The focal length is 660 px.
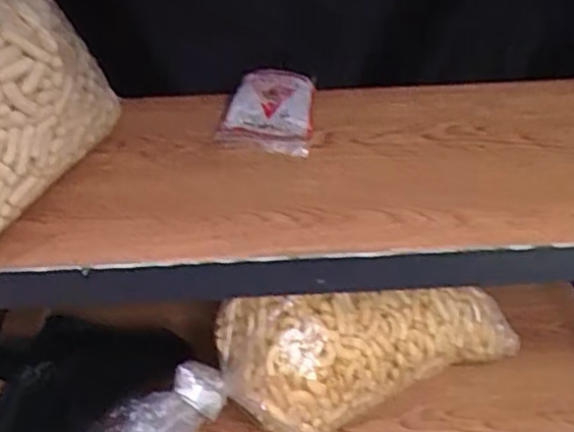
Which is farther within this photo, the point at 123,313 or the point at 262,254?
the point at 123,313

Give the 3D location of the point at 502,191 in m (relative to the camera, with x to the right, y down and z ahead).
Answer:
(0.218, -0.025, 0.665)

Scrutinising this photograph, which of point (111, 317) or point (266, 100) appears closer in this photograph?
point (266, 100)

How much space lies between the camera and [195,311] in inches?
39.55

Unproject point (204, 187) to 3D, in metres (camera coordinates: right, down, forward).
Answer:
(-0.090, -0.030, 0.712)

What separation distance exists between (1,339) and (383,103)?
2.086 feet

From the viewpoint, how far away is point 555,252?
632mm

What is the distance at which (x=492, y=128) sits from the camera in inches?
31.72

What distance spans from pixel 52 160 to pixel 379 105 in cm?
43.0

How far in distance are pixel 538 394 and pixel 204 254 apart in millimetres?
611

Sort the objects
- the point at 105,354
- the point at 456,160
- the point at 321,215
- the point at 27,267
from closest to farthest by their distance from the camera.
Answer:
the point at 27,267
the point at 321,215
the point at 456,160
the point at 105,354

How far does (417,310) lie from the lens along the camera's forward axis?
844 millimetres

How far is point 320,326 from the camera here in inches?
30.58

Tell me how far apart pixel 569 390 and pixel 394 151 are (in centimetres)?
48.7

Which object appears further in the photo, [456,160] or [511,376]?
[511,376]

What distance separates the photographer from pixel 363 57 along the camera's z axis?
0.96 metres

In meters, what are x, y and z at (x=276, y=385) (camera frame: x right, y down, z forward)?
(-0.013, 0.200, 0.774)

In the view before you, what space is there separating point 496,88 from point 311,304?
0.39m

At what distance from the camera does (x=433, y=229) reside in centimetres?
65.6

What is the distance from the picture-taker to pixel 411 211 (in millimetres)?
673

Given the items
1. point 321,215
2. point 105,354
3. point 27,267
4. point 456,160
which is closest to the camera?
point 27,267

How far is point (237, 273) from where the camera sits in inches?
24.34

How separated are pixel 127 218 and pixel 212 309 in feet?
1.16
